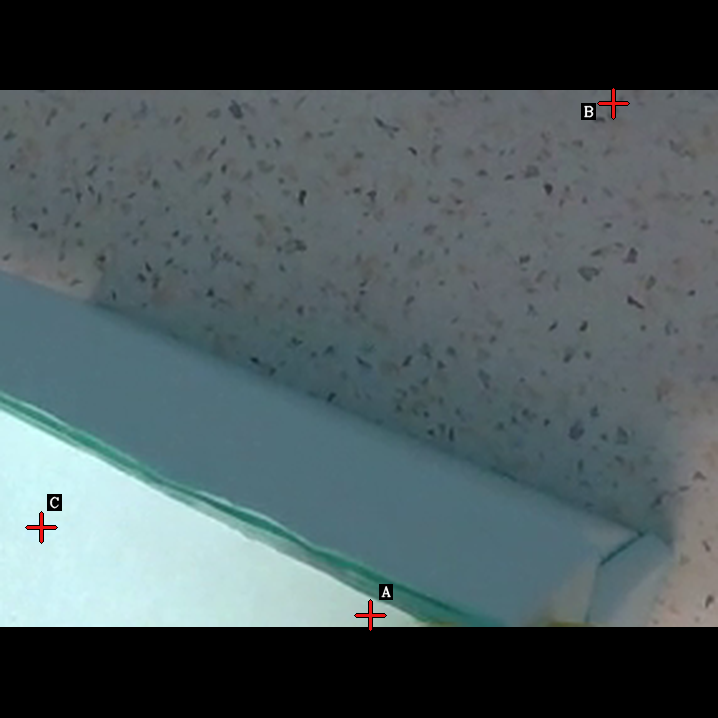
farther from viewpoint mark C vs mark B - mark B
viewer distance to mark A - 10 cm
